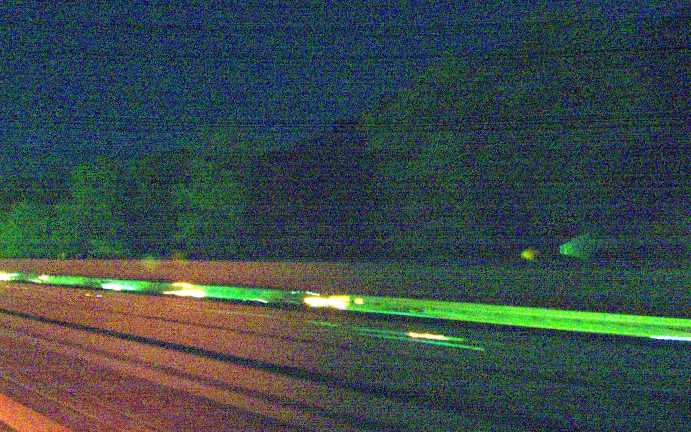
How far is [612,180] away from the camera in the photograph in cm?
3905

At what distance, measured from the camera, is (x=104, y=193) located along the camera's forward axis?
238 feet

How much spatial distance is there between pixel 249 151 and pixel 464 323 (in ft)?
183

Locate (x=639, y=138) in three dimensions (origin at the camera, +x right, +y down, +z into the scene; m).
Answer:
(21.53, -5.47, 39.34)

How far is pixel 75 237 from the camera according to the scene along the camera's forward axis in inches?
2727

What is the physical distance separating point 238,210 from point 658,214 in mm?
61826

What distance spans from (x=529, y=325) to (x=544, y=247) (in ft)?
114

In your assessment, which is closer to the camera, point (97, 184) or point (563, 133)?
point (563, 133)

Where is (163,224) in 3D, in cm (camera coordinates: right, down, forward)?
(-2587, 107, 6928)

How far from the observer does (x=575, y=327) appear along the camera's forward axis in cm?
222

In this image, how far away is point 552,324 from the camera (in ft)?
7.64

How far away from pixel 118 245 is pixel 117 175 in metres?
15.0

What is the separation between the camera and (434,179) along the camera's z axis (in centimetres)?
4165

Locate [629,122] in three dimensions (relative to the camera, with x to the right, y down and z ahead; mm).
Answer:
(19024, -6046, 36051)

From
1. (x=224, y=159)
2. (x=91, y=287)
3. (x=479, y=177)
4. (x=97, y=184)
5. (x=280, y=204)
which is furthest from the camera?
(x=280, y=204)

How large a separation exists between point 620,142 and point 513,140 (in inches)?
285

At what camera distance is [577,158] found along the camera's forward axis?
33529 millimetres

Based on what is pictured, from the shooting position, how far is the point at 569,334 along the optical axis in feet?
7.10

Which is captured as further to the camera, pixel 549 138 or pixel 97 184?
pixel 97 184

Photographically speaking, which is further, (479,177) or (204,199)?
(204,199)

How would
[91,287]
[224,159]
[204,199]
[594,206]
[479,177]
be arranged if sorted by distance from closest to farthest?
[91,287], [594,206], [479,177], [204,199], [224,159]

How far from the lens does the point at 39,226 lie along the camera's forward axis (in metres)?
75.7

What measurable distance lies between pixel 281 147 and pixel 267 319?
36719 mm
